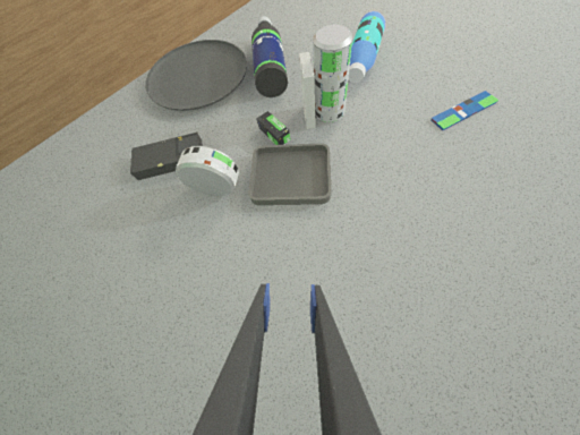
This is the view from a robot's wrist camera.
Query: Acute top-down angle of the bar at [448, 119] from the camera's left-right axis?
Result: 28 degrees.
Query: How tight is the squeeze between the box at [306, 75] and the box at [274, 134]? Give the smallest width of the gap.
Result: 3.6 centimeters.
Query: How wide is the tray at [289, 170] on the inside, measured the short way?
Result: 9.5 centimeters.
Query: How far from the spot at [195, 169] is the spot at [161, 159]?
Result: 12.6 centimeters.
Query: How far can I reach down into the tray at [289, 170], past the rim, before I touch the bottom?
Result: 1.3 centimeters.
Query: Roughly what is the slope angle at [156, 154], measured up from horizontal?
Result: 0 degrees.
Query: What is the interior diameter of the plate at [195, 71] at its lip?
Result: 20.8 centimeters.
